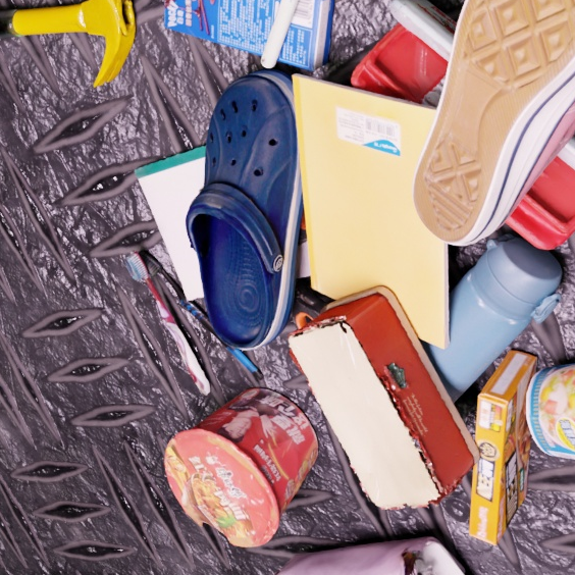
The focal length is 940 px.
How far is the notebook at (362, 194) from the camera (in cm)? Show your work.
Opposite edges: (293, 77), (445, 345)
Real size across the line of sight ≈ 24.4 cm
Size in the image = sqrt((445 - 293)^2 + (345 - 77)^2) = 308 px
Distance = focal length * real size / size in the image = 940 * 24.4 / 308 = 74.5 cm
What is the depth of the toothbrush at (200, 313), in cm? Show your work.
Opposite edges: (139, 252), (259, 376)
Real size across the line of sight ≈ 18.4 cm
Size in the image = sqrt((259 - 139)^2 + (376 - 252)^2) = 173 px
Distance = focal length * real size / size in the image = 940 * 18.4 / 173 = 100.0 cm
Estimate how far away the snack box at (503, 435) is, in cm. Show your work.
Opposite edges: (509, 350), (494, 545)
Real size across the line of sight ≈ 16.5 cm
Size in the image = sqrt((509 - 494)^2 + (545 - 350)^2) = 196 px
Distance = focal length * real size / size in the image = 940 * 16.5 / 196 = 79.1 cm
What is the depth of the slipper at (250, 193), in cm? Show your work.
Opposite edges: (243, 76), (243, 351)
Real size across the line of sight ≈ 23.9 cm
Size in the image = 351 - 76 = 275 px
Distance = focal length * real size / size in the image = 940 * 23.9 / 275 = 81.7 cm
